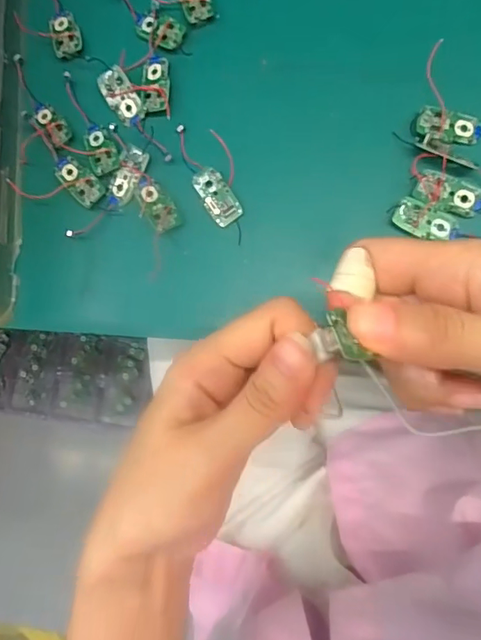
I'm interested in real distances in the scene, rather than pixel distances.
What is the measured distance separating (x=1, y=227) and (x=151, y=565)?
0.749 feet

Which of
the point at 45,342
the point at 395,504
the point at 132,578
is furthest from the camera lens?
the point at 45,342

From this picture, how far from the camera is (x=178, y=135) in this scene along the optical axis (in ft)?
1.03

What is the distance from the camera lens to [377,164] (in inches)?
11.89

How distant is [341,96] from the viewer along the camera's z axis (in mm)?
310

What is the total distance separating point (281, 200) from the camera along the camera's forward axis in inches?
12.19

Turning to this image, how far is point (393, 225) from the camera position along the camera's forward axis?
0.950ft

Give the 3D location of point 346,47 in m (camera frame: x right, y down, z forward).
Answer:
(0.068, -0.175, 0.310)

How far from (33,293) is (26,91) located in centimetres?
14.0

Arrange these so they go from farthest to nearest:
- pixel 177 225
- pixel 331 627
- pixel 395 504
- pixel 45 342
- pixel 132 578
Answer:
pixel 45 342 > pixel 395 504 > pixel 177 225 > pixel 331 627 > pixel 132 578

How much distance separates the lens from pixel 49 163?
32.2 centimetres

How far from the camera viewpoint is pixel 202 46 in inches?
12.49

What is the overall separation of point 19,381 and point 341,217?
893 mm

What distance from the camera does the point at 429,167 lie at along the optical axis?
28.4 cm

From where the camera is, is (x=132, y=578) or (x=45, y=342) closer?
(x=132, y=578)

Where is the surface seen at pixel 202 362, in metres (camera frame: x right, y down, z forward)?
(-0.014, 0.016, 0.187)

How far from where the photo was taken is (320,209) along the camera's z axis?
0.31 metres

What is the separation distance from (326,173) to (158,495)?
0.22m

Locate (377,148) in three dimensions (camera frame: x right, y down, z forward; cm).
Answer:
(8.5, -10.6, 30.3)

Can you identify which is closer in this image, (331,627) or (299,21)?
(331,627)

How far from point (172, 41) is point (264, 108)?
7.5 cm

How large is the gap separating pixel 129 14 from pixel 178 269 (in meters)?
0.18

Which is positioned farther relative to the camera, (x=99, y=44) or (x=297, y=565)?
(x=297, y=565)
